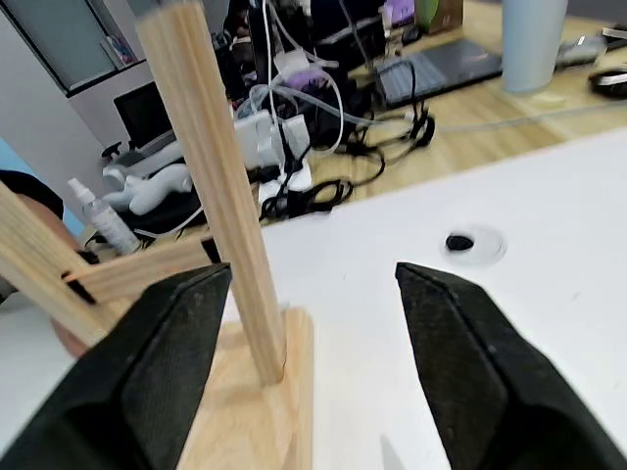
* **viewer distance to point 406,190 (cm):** 40
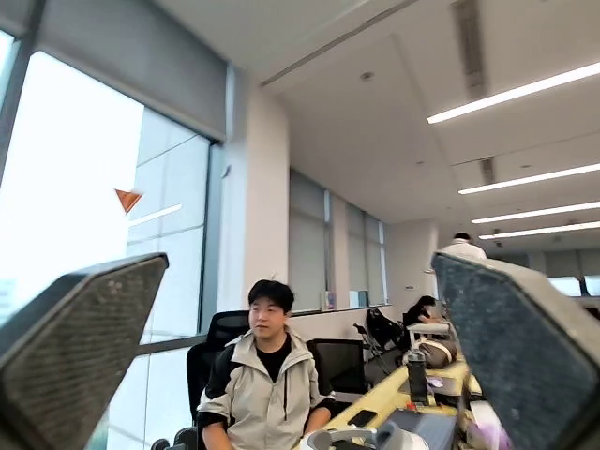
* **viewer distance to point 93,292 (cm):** 6
